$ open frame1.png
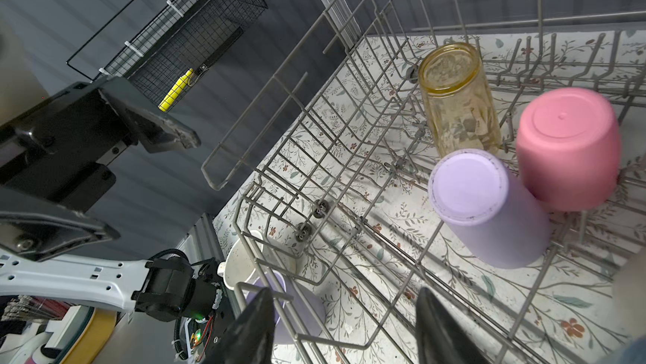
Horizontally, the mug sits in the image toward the right.
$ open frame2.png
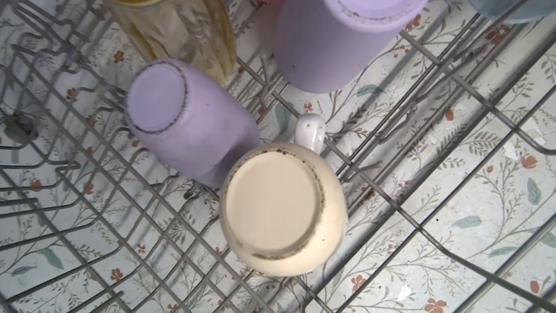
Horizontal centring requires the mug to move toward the right.
